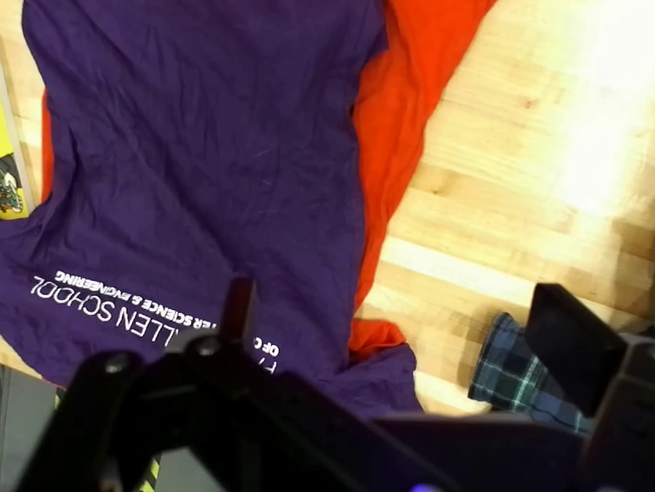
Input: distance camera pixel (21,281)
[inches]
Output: 21.2 inches
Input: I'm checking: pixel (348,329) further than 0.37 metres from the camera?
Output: yes
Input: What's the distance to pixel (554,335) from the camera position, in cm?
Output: 14.9 centimetres
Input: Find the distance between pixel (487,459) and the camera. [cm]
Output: 8.7 centimetres
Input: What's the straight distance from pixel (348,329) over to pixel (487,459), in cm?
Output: 40.7 centimetres
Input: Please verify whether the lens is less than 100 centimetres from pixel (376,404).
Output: yes
